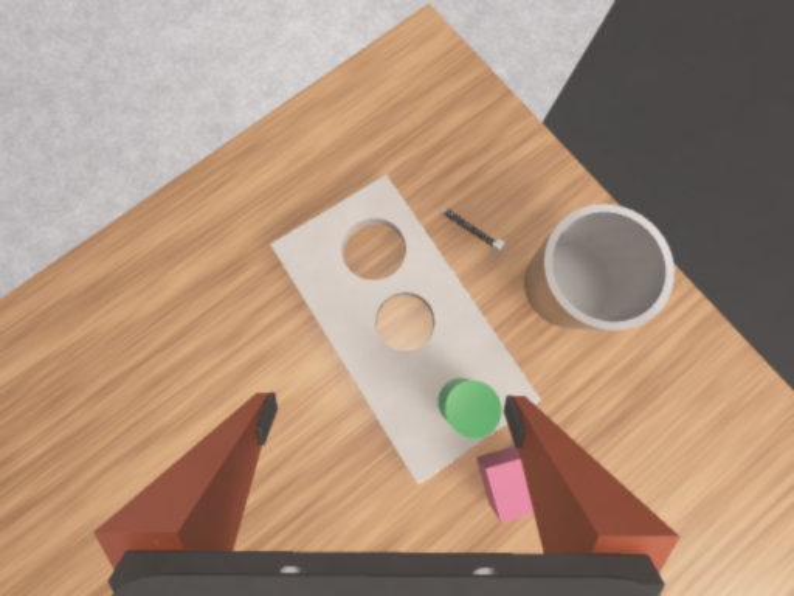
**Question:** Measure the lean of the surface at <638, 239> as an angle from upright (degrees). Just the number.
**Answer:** 4

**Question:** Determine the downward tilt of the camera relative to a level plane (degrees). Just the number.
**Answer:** 80

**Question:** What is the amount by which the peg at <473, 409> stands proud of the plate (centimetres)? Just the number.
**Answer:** 3.5

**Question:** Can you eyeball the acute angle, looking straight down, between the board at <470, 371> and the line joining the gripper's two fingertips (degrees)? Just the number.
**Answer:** 56

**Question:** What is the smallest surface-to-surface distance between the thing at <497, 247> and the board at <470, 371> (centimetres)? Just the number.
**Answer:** 1.6

